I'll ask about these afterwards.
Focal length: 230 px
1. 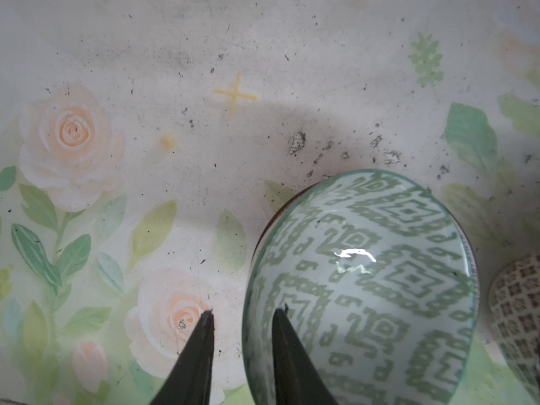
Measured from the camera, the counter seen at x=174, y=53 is 17 centimeters away.
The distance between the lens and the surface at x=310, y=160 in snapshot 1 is 18 centimeters.
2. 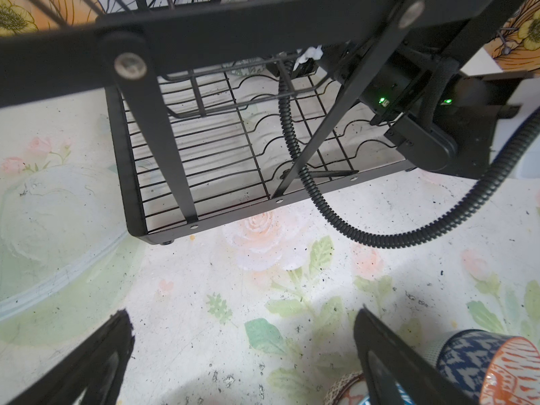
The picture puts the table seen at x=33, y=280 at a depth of 23 centimeters.
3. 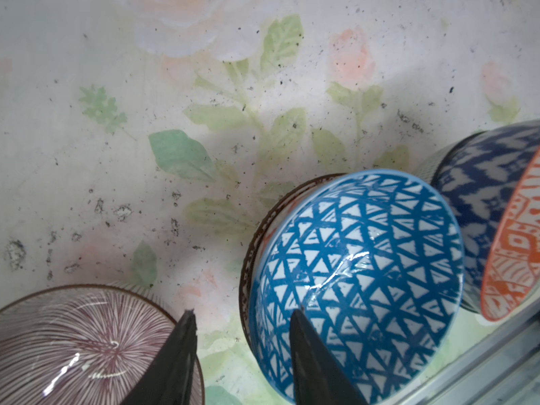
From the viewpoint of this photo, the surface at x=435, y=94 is 23 centimeters away.
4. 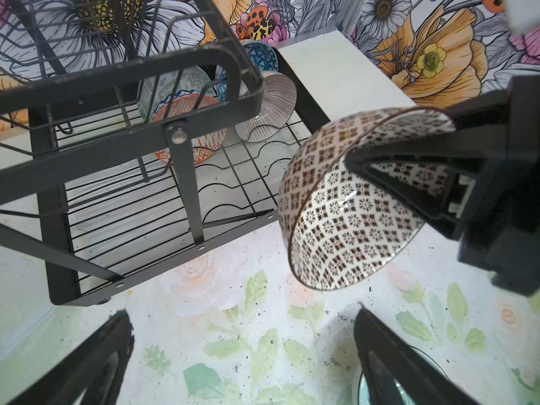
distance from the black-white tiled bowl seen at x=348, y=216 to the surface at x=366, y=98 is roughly 43 centimeters
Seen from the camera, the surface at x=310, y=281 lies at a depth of 15 centimeters.
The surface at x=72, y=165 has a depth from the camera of 9 centimeters.
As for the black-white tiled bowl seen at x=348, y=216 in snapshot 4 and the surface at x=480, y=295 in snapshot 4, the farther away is the surface at x=480, y=295 in snapshot 4.
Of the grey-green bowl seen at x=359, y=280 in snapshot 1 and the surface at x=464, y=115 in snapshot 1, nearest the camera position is the grey-green bowl seen at x=359, y=280 in snapshot 1.
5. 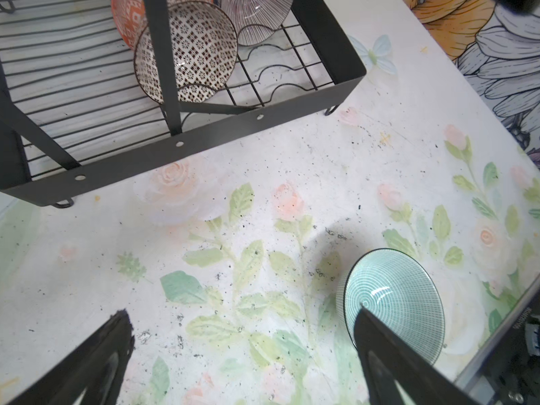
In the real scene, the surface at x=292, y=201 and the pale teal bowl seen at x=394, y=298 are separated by 16 centimeters, point to point.
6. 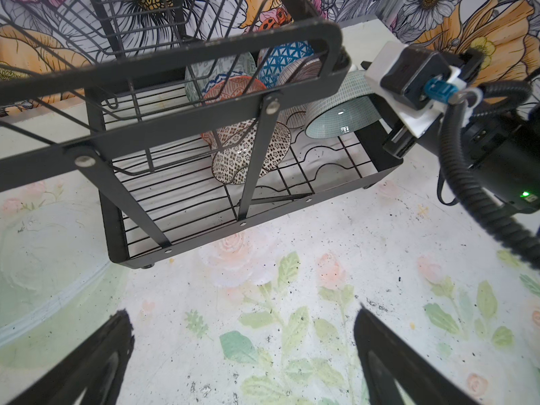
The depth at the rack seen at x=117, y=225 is 28 centimeters.
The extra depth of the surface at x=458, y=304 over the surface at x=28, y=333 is 13 centimeters.
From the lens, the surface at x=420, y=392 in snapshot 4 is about 7 centimeters away.
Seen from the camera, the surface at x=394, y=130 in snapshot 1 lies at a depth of 18 centimeters.
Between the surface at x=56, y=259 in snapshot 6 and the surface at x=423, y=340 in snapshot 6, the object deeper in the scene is the surface at x=423, y=340 in snapshot 6.
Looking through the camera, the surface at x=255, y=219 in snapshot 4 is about 28 centimeters away.
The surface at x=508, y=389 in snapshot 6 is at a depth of 35 centimeters.
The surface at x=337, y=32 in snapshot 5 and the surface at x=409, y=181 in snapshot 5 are 23 centimeters apart.
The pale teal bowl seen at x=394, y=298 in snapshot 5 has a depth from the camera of 29 centimeters.
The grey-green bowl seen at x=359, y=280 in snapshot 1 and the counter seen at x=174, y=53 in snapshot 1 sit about 20 centimeters from each other.
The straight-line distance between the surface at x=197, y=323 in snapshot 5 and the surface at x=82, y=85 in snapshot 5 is 30 centimeters.
